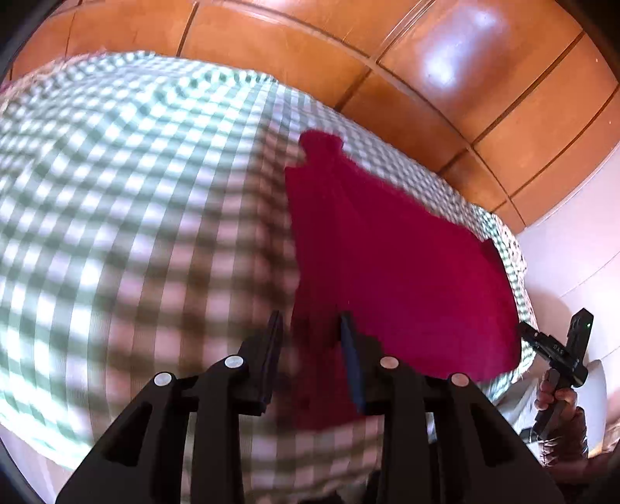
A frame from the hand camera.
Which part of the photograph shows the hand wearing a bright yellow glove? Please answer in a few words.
The hand at the right is bare.
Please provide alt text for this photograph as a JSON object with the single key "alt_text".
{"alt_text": "Black gripper jaws in front of a dark red cloth lying on a checked covering, with a hand holding a black device at the right."}
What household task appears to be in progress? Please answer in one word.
Folding
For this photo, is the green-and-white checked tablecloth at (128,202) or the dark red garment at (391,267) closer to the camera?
green-and-white checked tablecloth
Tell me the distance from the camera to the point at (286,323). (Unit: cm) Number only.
14.9
